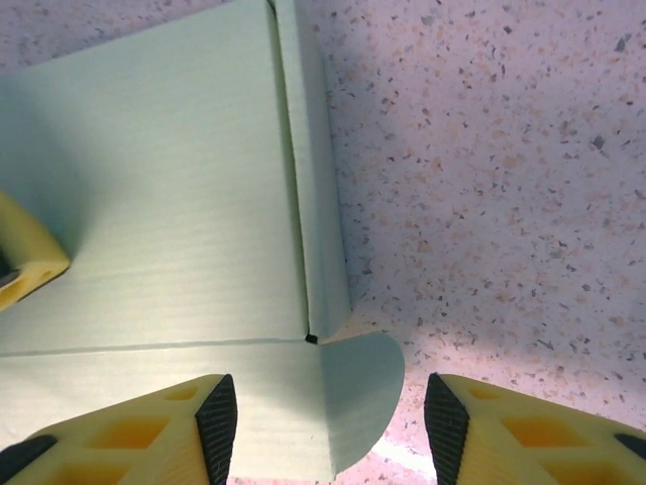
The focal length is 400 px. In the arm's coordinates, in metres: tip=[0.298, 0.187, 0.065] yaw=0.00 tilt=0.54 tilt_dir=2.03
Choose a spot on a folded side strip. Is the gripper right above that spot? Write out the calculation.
Folded side strip: pixel (319, 202)
Spot straight below the gripper: (334, 387)
Error right in the picture ≈ -0.009 m
Error up in the picture ≈ 0.048 m
Picture right, in the arm's axes = (cos(yaw), sin(yaw)) = (cos(0.00), sin(0.00)) = (1.000, 0.000)
Picture up, in the arm's axes = (-sin(yaw), cos(yaw)) = (0.000, 1.000)
Move = error right * picture right + error up * picture up = -0.009 * (1.000, 0.000) + 0.048 * (0.000, 1.000) = (-0.009, 0.048) m
New position = tip + move = (0.298, 0.187) + (-0.009, 0.048) = (0.289, 0.235) m
Length of the move = sqrt((-0.009)^2 + 0.048^2) = 0.049 m
Lined up (within 0.02 m)? 0.049 >= 0.02, so no
